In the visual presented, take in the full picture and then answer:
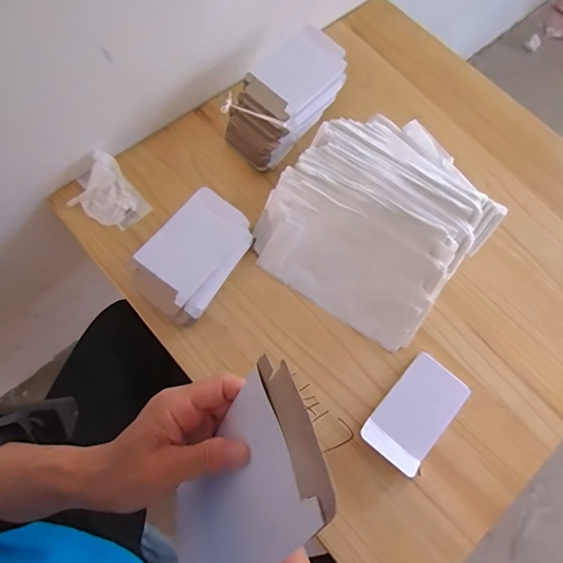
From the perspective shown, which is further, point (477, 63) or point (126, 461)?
point (477, 63)

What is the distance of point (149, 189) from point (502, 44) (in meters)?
1.278

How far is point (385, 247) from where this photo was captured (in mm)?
643

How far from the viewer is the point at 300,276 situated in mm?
669

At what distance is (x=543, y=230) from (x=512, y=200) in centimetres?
6.9

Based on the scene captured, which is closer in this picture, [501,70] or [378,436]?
[378,436]

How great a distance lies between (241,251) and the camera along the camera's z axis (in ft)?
2.135

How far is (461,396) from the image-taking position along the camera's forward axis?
1.967ft

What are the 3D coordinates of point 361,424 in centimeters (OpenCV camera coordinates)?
(10.7, 19.0, 60.2)

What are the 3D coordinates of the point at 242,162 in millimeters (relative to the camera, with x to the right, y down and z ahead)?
(-64, -197, 745)

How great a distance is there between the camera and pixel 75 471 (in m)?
0.292

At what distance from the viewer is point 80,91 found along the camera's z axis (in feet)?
2.030

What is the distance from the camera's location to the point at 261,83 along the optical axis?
687 mm

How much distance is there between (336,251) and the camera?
2.162ft

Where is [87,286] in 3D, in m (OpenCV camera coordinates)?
(-0.405, 0.010, 0.940)

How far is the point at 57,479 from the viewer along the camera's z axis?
289 mm

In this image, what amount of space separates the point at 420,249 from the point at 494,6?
3.398 ft

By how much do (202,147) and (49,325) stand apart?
53.0 centimetres

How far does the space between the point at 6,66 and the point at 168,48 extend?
24.4 cm

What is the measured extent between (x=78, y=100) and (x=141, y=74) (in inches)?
4.13

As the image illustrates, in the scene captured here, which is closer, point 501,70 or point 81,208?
point 81,208

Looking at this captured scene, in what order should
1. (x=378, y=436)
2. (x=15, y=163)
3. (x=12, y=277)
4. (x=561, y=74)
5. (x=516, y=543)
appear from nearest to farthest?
(x=378, y=436), (x=15, y=163), (x=12, y=277), (x=516, y=543), (x=561, y=74)

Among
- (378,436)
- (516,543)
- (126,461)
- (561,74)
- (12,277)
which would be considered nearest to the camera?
(126,461)
